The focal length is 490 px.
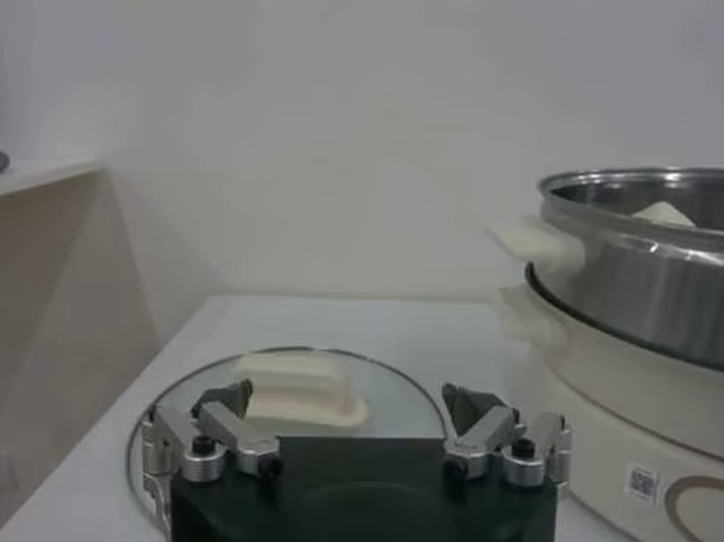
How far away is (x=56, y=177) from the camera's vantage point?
594mm

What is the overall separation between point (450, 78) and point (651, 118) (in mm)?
254

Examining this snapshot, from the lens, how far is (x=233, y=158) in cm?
67.9

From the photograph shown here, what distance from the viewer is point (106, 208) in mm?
714

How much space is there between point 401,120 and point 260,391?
16.14 inches

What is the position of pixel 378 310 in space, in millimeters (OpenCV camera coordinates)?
(21, 55, 685)

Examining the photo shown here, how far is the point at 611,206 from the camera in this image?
45.9 cm

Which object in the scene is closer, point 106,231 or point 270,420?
point 270,420

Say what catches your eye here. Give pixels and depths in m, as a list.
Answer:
- lid (292, 386): 0.411 m
- steamer (683, 295): 0.271 m

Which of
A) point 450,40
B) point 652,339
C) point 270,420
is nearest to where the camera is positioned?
point 652,339

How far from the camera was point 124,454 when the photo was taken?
0.405 m

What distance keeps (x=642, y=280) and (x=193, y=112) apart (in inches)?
23.27

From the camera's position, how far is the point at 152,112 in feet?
2.192

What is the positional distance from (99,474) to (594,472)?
1.231ft

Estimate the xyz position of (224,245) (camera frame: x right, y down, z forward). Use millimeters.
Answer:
(-206, -39, 719)

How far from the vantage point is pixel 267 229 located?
70.7 cm

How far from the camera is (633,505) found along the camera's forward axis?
12.26 inches

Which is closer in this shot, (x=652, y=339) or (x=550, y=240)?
(x=652, y=339)
